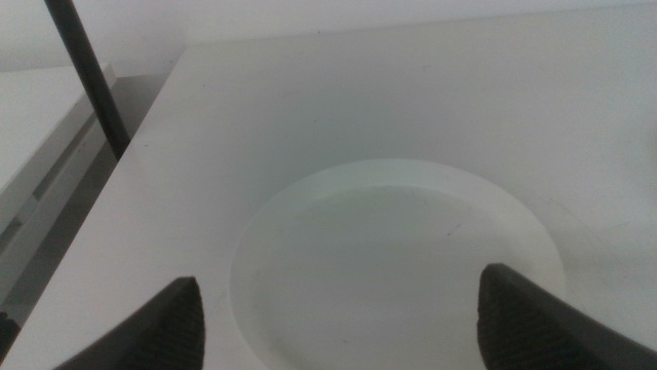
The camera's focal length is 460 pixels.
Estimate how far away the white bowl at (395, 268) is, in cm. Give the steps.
True span ≈ 18.6 cm
Opposite edges: (231, 264), (561, 264)
Apparent span = 561 - 231 = 330 px
Depth = focal length × true span / apparent span = 460 × 18.6 / 330 = 25.9 cm
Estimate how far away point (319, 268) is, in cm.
28.4
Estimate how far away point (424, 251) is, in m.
0.29
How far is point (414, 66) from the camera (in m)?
0.51
